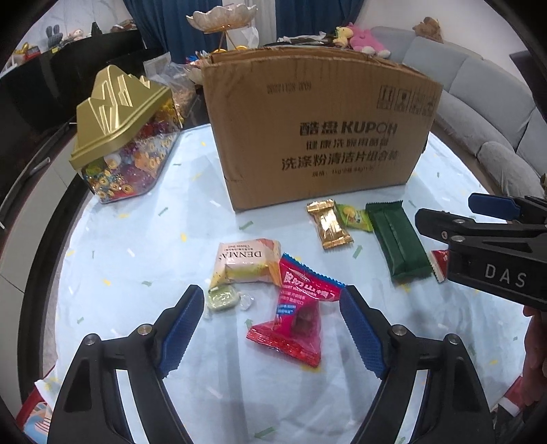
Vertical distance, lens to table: 7 inches
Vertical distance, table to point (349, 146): 3 inches
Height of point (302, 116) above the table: 4 inches
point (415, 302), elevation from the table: 0 inches
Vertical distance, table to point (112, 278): 0 inches
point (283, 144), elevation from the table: 3 inches
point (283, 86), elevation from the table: 5 inches
